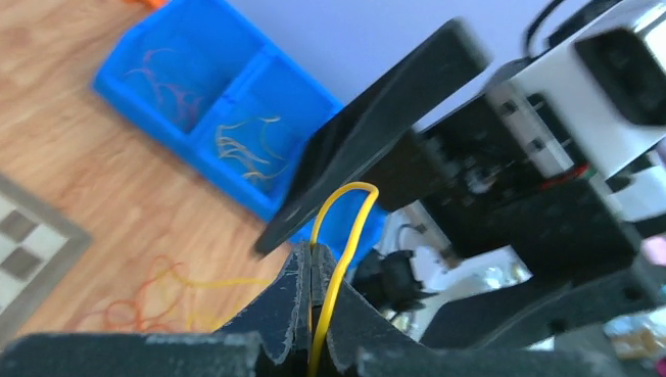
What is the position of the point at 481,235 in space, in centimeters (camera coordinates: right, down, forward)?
(7.3, 2.3, 22.2)

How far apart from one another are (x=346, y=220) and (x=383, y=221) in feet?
0.35

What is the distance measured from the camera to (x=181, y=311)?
0.56 meters

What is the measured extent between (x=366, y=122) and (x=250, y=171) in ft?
1.87

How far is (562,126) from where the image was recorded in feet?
0.60

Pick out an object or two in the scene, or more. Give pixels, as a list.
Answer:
- thin yellow cable (357, 233)

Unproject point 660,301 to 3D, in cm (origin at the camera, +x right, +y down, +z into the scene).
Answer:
(13.1, 4.6, 18.0)

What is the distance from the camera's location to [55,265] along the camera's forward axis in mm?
467

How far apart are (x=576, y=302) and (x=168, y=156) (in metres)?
0.58

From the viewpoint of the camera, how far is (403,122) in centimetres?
17.7

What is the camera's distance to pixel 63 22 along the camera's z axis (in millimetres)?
633

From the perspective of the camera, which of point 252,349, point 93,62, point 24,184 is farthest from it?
point 93,62

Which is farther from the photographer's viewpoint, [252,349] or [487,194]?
[487,194]

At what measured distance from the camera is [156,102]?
26.25 inches

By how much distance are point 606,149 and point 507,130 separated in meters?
0.04

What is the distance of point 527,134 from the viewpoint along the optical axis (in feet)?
0.61

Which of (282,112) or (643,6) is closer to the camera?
(643,6)

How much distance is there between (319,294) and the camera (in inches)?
3.81
